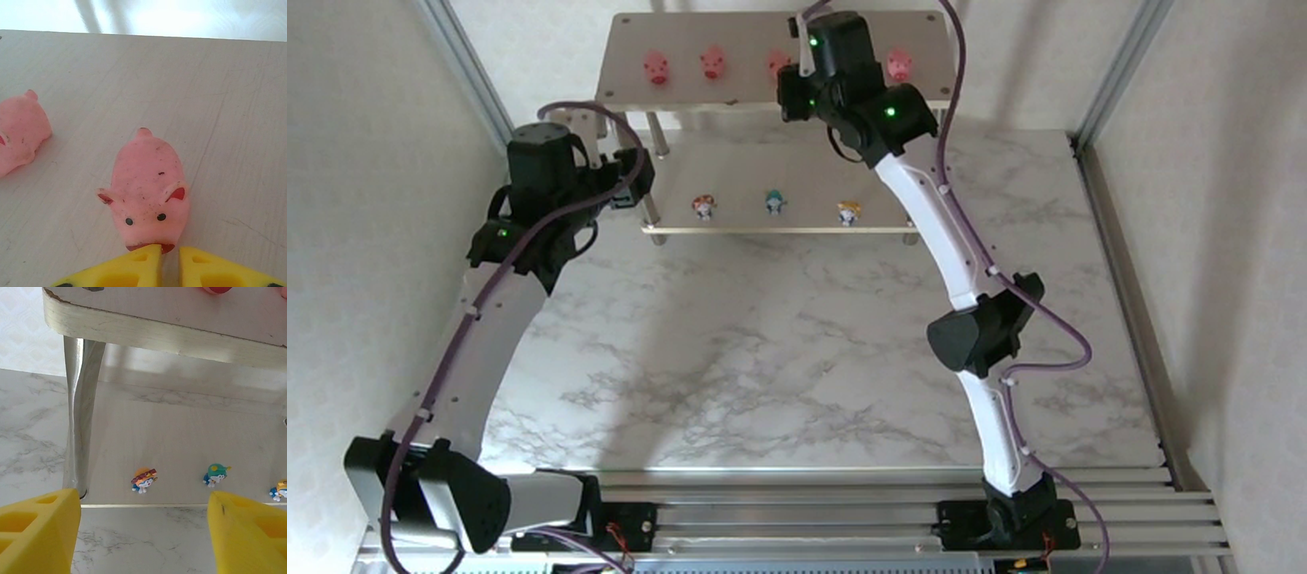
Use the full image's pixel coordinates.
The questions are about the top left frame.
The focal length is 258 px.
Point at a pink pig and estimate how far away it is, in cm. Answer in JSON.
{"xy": [150, 189], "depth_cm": 9.0}
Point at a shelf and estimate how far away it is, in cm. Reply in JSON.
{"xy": [273, 117], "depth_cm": 13.5}
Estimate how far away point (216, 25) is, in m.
0.279
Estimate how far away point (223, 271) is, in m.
0.070
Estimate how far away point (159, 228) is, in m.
0.090
